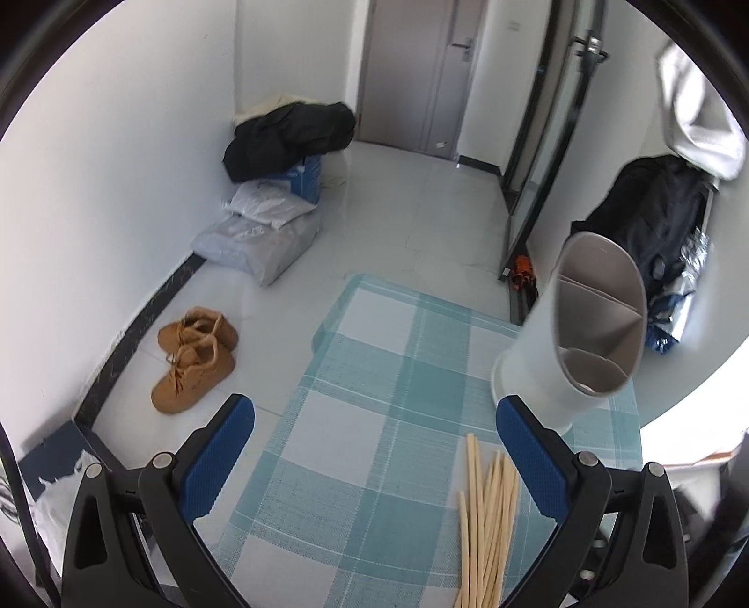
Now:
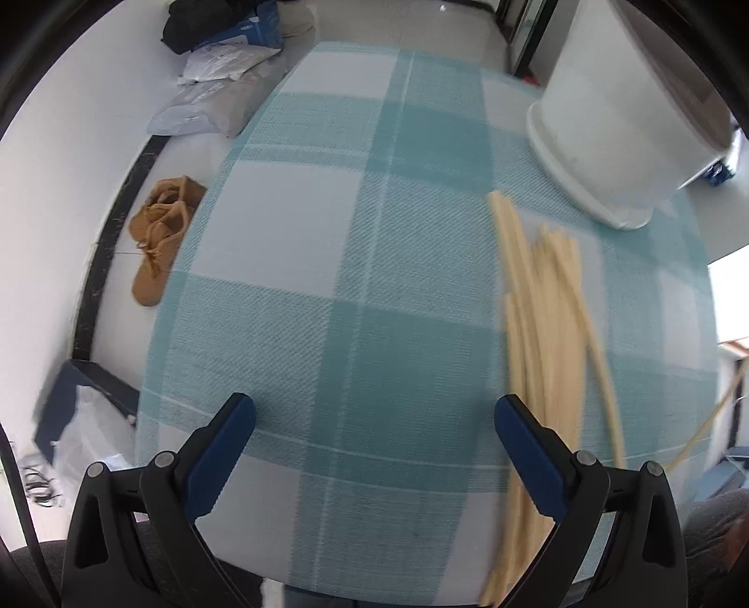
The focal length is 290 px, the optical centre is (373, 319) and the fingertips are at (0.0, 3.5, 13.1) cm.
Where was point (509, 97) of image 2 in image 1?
[487, 342]
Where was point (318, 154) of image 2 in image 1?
[360, 397]
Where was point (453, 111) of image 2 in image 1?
[446, 365]
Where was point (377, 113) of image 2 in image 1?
[398, 368]
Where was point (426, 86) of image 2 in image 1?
[432, 338]
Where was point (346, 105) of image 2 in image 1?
[379, 357]
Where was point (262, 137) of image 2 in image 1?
[326, 374]
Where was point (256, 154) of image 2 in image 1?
[322, 388]
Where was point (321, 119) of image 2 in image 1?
[364, 367]
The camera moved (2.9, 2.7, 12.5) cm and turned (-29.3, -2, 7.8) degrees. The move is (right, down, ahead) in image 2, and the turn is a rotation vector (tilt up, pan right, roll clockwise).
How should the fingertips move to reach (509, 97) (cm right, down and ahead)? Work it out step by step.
Same point in image 1: (487, 342)
Lens distortion: too large to triangulate
Depth ≈ 16.0 cm
Right of the camera ≈ 10.8 cm
Down from the camera ≈ -17.7 cm
Offset = (right, down, depth) - fingertips = (10.8, -17.7, 16.0) - (0.0, 3.5, 13.1) = (10.8, -21.2, 2.9) cm
Between the fingers? no
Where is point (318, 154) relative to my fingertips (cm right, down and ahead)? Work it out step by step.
Same point in image 1: (360, 397)
Lens distortion: too large to triangulate
Depth ≈ 13.7 cm
Right of the camera ≈ -3.0 cm
Down from the camera ≈ -9.0 cm
Offset = (right, down, depth) - fingertips = (-3.0, -9.0, 13.7) - (0.0, 3.5, 13.1) = (-3.0, -12.5, 0.6) cm
Between the fingers? no
